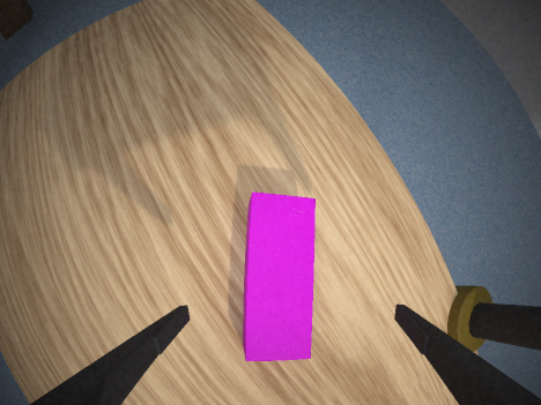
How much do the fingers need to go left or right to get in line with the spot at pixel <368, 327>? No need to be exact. Right: 3 inches.
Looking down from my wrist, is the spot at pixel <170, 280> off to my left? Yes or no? Yes.
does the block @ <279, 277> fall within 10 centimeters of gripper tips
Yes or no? Yes.
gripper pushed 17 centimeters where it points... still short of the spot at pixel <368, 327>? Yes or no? No.
